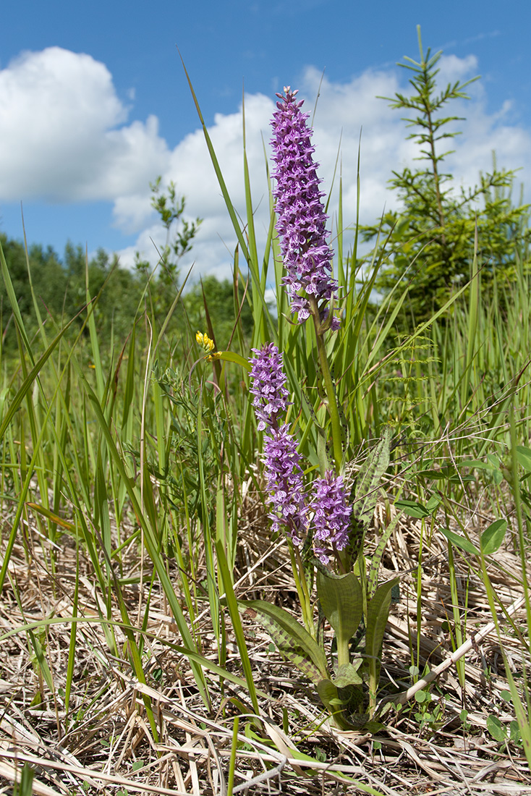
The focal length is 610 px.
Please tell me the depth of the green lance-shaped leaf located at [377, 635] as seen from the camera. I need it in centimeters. 36.8 cm.
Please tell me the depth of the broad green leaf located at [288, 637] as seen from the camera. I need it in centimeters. 37.4 cm.
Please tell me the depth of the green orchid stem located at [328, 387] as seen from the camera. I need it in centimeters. 36.1 cm.
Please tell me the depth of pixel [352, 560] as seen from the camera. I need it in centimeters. 37.8 cm.
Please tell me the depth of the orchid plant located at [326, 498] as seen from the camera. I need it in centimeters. 35.1 cm.
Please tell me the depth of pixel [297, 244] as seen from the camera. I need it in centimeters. 36.9 cm.
